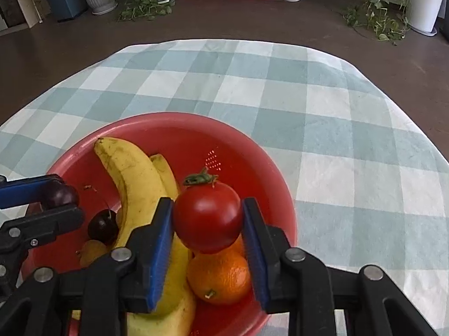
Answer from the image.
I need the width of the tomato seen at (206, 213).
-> 3 centimeters
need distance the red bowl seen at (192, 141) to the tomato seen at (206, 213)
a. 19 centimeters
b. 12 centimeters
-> b
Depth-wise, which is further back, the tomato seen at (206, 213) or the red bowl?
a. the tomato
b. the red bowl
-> b
